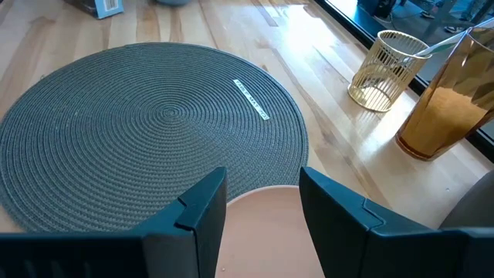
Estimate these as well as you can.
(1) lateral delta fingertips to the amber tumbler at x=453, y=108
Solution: Right by 22.9 cm.
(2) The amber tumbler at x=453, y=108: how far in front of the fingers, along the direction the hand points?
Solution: Roughly 18.7 cm.
